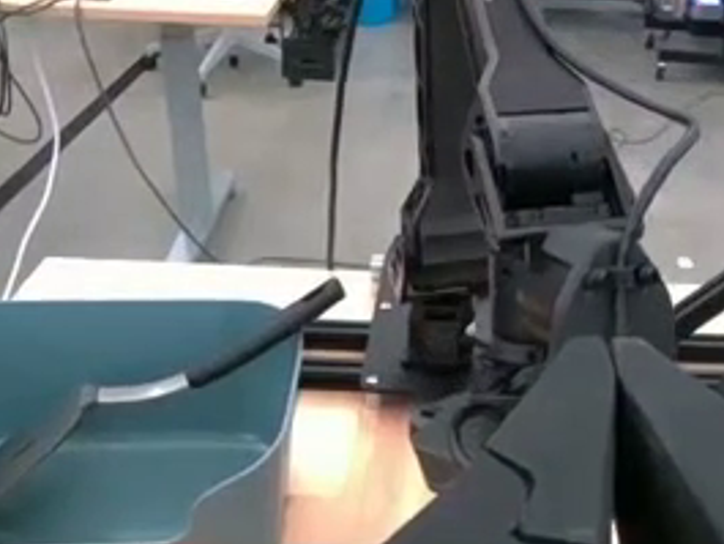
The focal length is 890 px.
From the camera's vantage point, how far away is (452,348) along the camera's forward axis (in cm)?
72.9

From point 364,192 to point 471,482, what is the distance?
2.852 metres

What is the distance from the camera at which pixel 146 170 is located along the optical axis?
2.978 meters

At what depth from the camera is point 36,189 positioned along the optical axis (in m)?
2.977

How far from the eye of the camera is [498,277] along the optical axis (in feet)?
1.512

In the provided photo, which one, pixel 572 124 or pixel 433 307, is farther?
pixel 433 307

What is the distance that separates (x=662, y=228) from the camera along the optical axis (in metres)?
2.693

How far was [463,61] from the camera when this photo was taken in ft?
2.053

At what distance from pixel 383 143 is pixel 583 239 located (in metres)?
2.845

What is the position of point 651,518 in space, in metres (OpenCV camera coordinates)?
(0.026, 0.022, 0.078)

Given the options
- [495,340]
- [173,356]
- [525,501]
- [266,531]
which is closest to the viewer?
[525,501]

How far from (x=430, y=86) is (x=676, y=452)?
591mm

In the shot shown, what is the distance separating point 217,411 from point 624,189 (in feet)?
1.232

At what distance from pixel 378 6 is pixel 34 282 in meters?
3.620

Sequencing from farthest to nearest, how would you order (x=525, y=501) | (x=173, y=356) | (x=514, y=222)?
(x=173, y=356) → (x=514, y=222) → (x=525, y=501)

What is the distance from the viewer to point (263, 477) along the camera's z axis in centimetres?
56.0

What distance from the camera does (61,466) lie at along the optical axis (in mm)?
680

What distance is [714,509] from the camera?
2.43 inches

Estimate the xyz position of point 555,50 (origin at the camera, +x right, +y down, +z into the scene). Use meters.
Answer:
(0.109, -0.124, 0.482)

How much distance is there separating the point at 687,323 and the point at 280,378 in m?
0.323

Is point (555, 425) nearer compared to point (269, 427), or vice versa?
point (555, 425)

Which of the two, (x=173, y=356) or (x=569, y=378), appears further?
(x=173, y=356)

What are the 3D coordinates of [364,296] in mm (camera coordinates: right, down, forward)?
(7, 23, 869)
